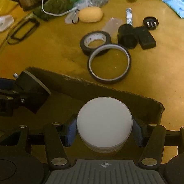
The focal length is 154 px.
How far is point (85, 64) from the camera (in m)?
0.328
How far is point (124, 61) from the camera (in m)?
0.313
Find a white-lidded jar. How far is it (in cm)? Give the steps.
Location: (104, 119)
Edge pixels: (76, 125), (132, 125)
Span in the image = 132 - 76 = 56 px
Real span ~ 4.4 cm
Depth = focal length * real span / span in the image = 154 * 4.4 / 56 = 12.1 cm
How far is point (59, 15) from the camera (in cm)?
45.5
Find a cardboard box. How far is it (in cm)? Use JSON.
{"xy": [98, 90], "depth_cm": 21.1}
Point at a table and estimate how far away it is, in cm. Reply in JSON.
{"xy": [178, 82], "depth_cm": 26.4}
